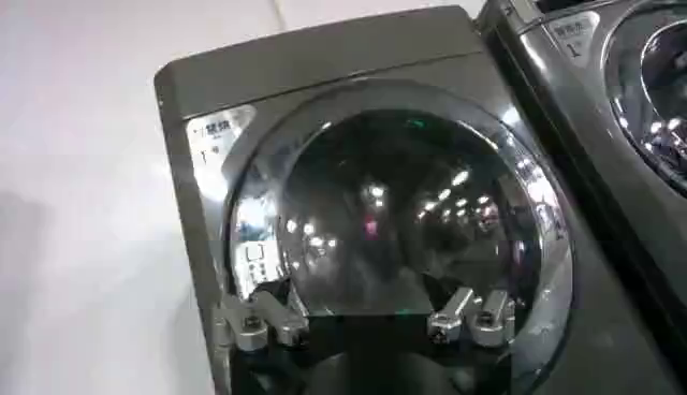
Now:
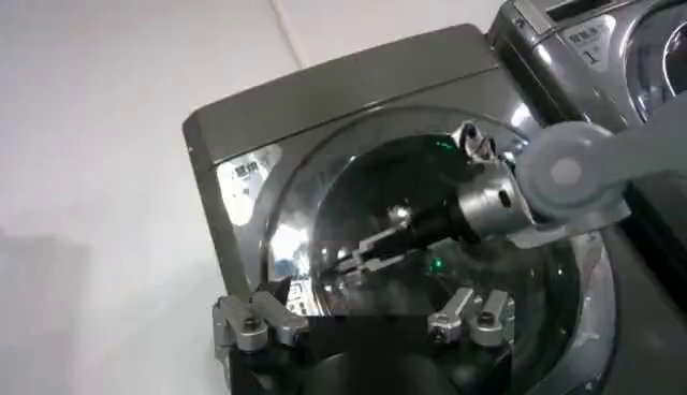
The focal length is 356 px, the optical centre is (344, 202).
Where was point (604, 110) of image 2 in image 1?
[581, 103]
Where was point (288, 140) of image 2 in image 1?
[264, 101]
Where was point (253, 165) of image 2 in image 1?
[225, 124]
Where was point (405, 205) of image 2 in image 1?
[378, 182]
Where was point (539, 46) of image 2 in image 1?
[524, 35]
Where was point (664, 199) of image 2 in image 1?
[629, 193]
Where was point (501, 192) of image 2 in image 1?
moved
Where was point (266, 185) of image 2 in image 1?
[237, 145]
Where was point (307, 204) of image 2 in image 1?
[276, 169]
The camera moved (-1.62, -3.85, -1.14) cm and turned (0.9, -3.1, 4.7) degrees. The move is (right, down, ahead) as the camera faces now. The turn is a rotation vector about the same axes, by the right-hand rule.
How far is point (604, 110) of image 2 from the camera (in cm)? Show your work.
In image 1: (581, 103)
Lens distortion: small
Corrected for the turn = (581, 103) rotated by (-0.9, 3.1, -4.7) degrees = (599, 85)
Disparity in y = 85 - 110 = -25 px
Pixels from centre = 85 - 202 = -117 px
Depth = (focal length × move down - pixels from centre × move ahead) / disparity = (356 × (-3.85) - (-117) × (-1.14)) / (-25) = (-1370.6 - 133.38) / (-25) = -1503.98 / (-25) = 60.2 cm
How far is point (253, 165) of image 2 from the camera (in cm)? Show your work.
In image 1: (225, 124)
Lens distortion: small
Corrected for the turn = (225, 124) rotated by (-0.9, 3.1, -4.7) degrees = (241, 140)
Disparity in y = 140 - 165 = -25 px
Pixels from centre = 140 - 202 = -62 px
Depth = (focal length × move down - pixels from centre × move ahead) / disparity = (356 × (-3.85) - (-62) × (-1.14)) / (-25) = (-1370.6 - 70.68) / (-25) = -1441.28 / (-25) = 57.7 cm
